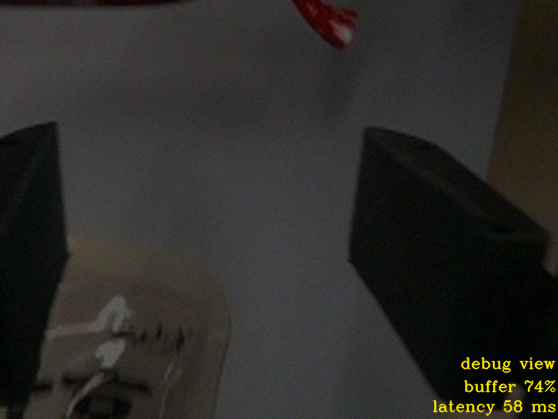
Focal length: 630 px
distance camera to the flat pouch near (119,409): 13 cm
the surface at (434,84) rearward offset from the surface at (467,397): 13 cm
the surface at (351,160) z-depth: 20 cm
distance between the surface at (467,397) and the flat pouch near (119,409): 7 cm
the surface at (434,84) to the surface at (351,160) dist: 5 cm
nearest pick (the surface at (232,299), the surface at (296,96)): the surface at (232,299)
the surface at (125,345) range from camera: 14 cm
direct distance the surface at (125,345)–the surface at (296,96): 10 cm
